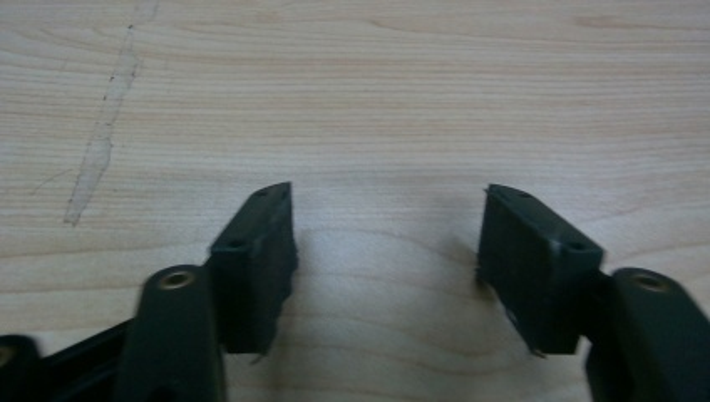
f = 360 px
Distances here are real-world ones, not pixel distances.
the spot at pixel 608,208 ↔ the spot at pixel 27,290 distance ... 18 cm
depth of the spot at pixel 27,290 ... 11 cm
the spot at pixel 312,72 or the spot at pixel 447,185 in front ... the spot at pixel 447,185
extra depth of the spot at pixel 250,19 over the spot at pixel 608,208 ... 4 cm
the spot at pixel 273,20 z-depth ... 16 cm
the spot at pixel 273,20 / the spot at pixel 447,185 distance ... 11 cm
